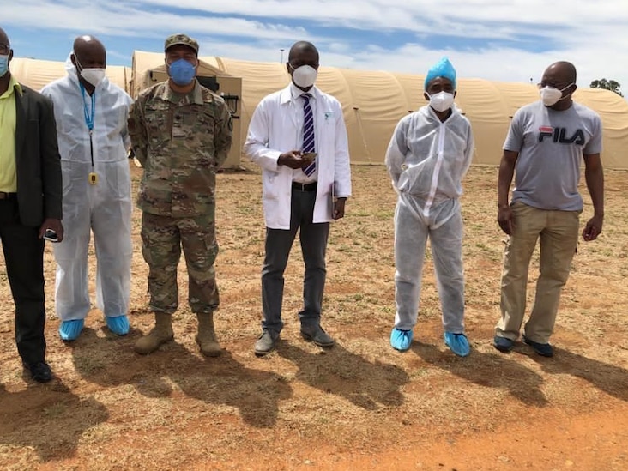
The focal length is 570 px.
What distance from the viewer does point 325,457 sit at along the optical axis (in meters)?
2.68

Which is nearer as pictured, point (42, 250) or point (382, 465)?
point (382, 465)

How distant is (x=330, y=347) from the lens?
391 cm

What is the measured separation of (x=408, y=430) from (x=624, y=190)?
12413mm

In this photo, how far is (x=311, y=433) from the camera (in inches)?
113

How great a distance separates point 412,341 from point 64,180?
2.55 metres

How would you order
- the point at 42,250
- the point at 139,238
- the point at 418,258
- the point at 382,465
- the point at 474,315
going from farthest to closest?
the point at 139,238 → the point at 474,315 → the point at 418,258 → the point at 42,250 → the point at 382,465

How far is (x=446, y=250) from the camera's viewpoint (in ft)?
12.2

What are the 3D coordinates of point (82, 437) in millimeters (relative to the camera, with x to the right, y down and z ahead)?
(-1104, 967, 2736)

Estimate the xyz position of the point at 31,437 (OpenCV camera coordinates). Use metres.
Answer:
(-1.35, 0.96, 2.73)

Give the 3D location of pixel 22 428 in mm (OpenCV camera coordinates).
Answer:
(-1425, 945, 2803)

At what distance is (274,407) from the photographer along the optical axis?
3.10 metres

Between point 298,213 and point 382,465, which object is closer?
point 382,465

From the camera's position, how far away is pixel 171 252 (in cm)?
355

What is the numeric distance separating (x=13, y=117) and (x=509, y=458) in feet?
9.89

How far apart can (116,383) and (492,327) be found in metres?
2.77

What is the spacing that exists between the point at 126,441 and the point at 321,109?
2.22 meters

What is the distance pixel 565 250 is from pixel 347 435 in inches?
77.1

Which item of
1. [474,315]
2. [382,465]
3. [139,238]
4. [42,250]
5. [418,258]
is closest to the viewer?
[382,465]

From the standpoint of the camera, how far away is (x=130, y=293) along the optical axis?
188 inches

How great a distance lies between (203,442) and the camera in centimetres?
274

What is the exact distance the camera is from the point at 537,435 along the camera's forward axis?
2956 mm
